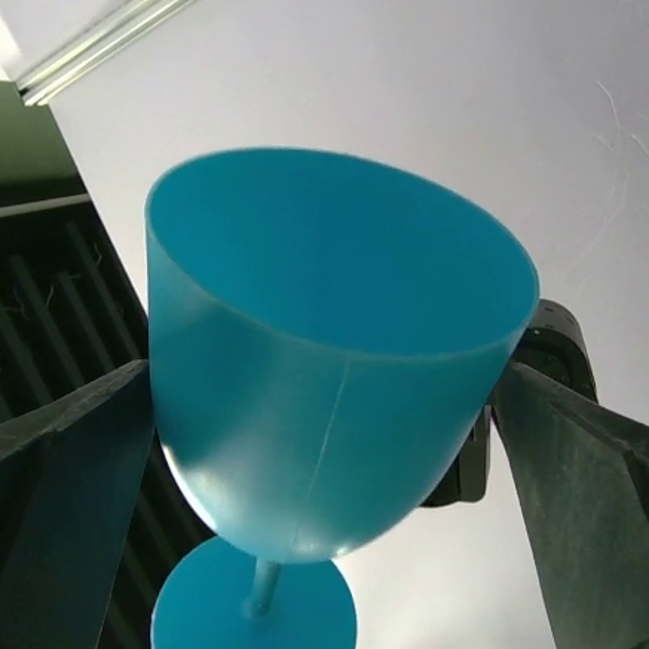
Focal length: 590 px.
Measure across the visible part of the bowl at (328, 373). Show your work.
Physical span ~ 9.5 cm
Opposite edges: (339, 155), (350, 550)
Span in pixels = sqrt((350 - 339)**2 + (550 - 155)**2) = 395 px
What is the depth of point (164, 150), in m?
0.737
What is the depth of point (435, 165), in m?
0.642
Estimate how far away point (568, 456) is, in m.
0.106
